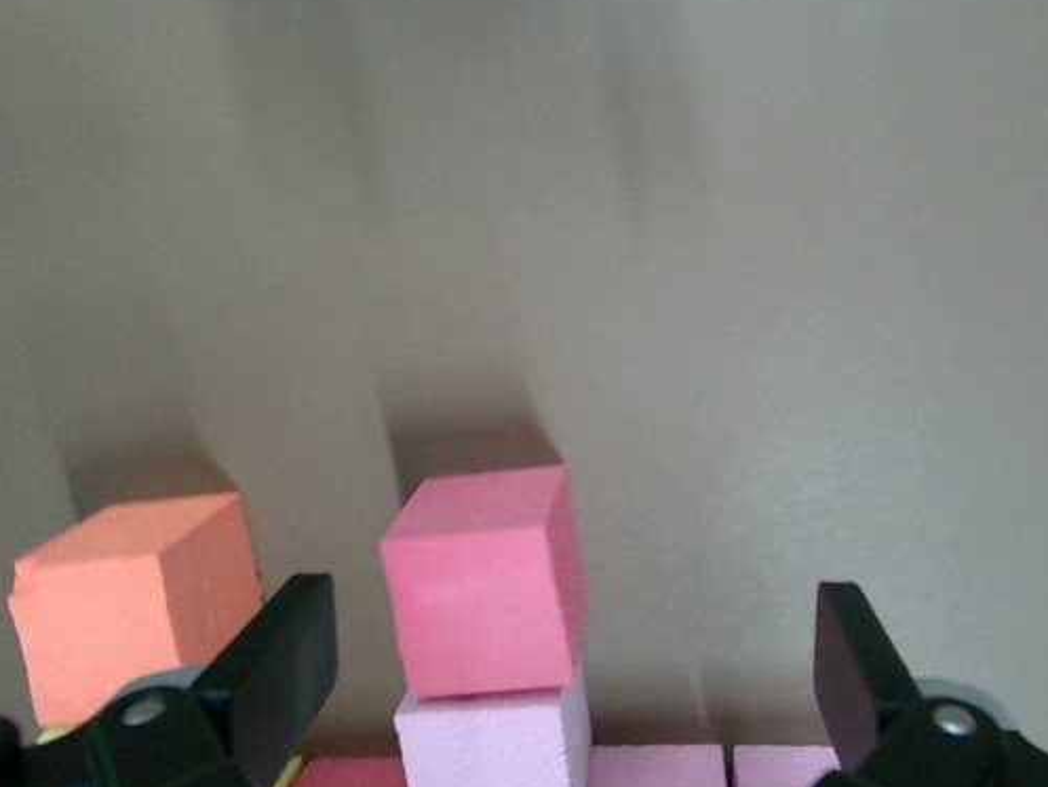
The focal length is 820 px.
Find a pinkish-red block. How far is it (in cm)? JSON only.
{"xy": [483, 564], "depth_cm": 27.4}
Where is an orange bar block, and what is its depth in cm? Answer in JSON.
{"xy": [146, 585], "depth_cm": 28.2}
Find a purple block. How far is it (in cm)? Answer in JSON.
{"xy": [774, 775], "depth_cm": 34.1}
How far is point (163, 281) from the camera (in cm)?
32.3
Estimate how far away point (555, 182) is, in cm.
31.0
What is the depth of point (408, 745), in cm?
28.4
